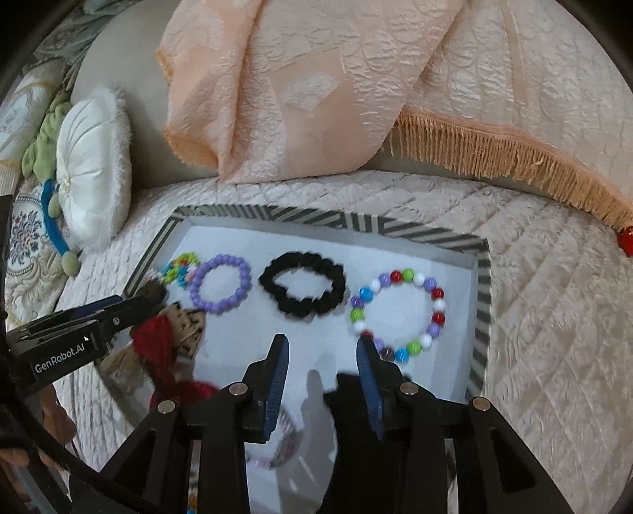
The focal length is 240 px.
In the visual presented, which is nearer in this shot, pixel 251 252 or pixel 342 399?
pixel 342 399

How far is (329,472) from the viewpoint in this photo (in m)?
0.122

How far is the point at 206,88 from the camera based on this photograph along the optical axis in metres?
0.193

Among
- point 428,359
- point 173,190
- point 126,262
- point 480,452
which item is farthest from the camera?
point 173,190

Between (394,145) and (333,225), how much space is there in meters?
0.111

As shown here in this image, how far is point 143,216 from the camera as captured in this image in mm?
377

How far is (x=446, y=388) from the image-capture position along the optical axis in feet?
0.429

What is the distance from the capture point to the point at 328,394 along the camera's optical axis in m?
0.131

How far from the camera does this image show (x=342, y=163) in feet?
0.790

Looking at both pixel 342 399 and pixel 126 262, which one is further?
pixel 126 262

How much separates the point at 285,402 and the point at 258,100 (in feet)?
1.003

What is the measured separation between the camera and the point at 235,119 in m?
0.236

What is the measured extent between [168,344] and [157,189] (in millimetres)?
465

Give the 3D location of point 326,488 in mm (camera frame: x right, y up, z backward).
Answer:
(6, -134, -115)

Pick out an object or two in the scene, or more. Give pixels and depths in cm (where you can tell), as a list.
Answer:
- striped tray (484, 301): 12.5 cm
- quilt (554, 336)
- black scrunchie (303, 289): 19.5 cm
- peach fringed cloth (301, 87): 18.6 cm
- multicoloured bead bracelet (400, 312)
- purple bracelet (220, 289)

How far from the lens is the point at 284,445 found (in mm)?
136

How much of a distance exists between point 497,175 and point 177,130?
1.255ft

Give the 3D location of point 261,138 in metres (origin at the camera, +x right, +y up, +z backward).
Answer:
(-0.070, 0.175, -0.260)
